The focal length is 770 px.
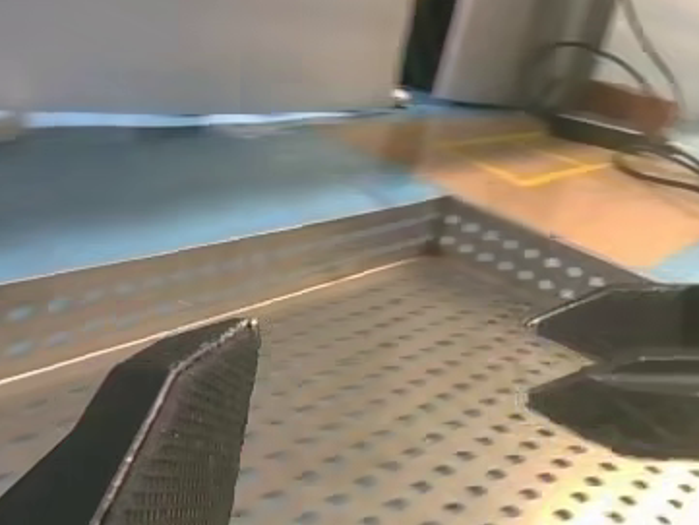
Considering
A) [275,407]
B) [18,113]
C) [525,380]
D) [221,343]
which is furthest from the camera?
[18,113]

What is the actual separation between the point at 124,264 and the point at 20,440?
87mm

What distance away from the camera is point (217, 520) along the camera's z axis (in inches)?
3.55

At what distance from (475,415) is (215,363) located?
0.24m

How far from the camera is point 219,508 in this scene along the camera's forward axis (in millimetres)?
91

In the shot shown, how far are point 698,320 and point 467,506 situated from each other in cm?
10.0

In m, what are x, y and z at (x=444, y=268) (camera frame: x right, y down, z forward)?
(0.058, 0.004, 0.456)

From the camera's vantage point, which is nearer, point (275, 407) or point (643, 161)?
point (275, 407)

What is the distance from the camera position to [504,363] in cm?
36.0

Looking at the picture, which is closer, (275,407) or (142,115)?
(275,407)

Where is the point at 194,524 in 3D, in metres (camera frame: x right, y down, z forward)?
(-0.016, 0.028, 0.083)

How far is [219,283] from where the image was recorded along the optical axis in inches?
13.97

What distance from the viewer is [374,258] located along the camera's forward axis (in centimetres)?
43.8

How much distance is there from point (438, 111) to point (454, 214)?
470mm

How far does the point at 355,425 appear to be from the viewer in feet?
0.95

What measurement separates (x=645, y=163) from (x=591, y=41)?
248 millimetres

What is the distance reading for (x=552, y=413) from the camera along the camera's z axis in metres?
0.19

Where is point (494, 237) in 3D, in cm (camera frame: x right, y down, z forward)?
(9.0, -1.5, 46.2)

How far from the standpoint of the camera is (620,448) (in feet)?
0.59

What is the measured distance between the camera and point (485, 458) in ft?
0.94

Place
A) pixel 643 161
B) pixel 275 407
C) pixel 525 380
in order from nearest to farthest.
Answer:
pixel 275 407, pixel 525 380, pixel 643 161

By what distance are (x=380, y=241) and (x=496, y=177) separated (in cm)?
29.3

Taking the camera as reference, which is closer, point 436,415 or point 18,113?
point 436,415
